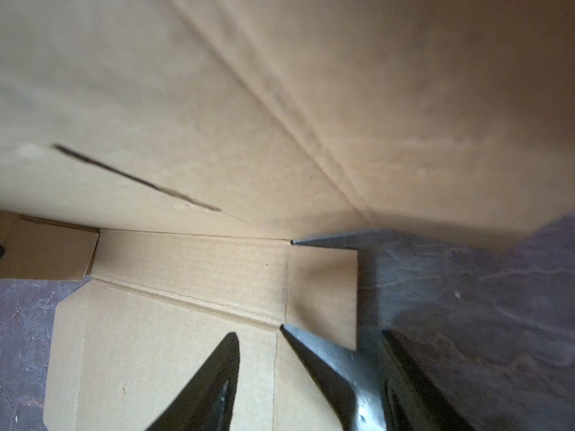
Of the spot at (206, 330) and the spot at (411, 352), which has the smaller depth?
It looks like the spot at (411, 352) is nearer.
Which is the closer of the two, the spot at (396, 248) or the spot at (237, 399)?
The nearer one is the spot at (396, 248).
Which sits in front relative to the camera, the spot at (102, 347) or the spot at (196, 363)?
The closer one is the spot at (196, 363).
